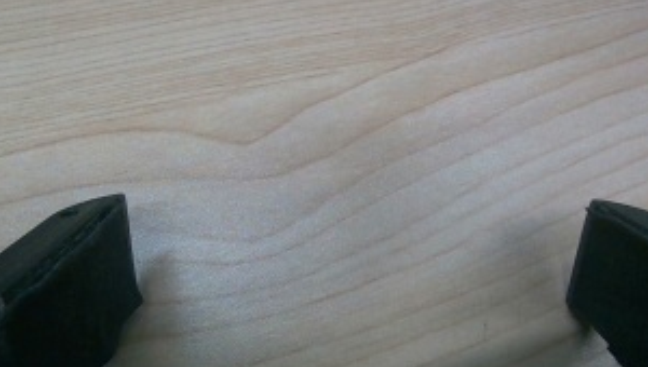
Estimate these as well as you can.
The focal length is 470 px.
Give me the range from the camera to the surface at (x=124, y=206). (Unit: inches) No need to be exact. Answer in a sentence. From the viewpoint of this photo, the surface at (x=124, y=206) is 3 in away.
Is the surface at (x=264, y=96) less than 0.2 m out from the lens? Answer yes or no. Yes.
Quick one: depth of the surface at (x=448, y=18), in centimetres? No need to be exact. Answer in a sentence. The surface at (x=448, y=18) has a depth from the camera of 14 cm.
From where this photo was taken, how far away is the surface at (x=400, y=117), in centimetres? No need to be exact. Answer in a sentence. The surface at (x=400, y=117) lies at roughly 12 cm from the camera.
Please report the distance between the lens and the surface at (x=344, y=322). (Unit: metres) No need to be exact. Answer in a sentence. The surface at (x=344, y=322) has a depth from the camera of 0.10 m.
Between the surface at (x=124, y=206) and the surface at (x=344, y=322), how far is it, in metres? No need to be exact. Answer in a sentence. A straight line from the surface at (x=344, y=322) to the surface at (x=124, y=206) would be 0.05 m long.
